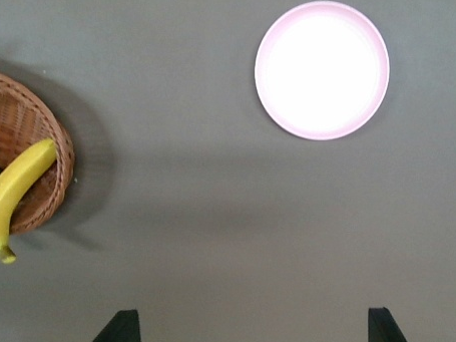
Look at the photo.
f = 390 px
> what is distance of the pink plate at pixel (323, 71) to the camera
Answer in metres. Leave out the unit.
0.580
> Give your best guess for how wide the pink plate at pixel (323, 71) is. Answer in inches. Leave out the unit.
7.7
